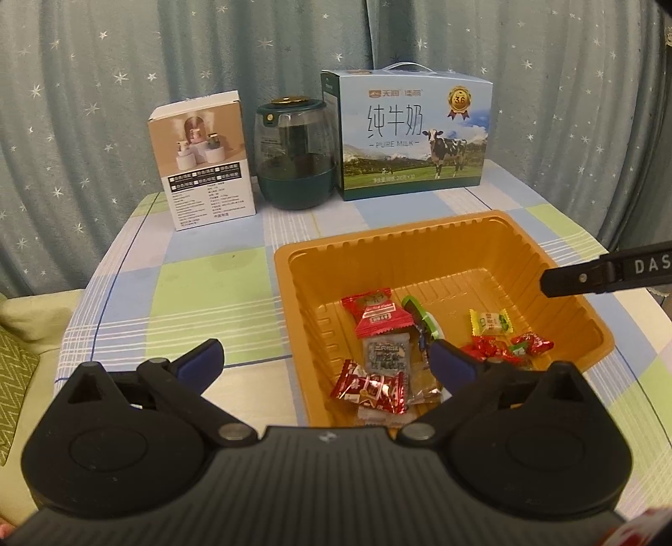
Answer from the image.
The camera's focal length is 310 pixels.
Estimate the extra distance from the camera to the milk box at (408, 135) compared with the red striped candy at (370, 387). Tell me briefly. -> The milk box at (408, 135) is 0.239 meters farther back.
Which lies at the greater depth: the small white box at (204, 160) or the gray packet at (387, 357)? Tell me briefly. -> The small white box is further.
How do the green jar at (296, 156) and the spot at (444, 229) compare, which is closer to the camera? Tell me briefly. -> The nearer one is the spot at (444, 229).
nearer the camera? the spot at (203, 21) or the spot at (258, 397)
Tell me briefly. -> The spot at (258, 397) is closer.
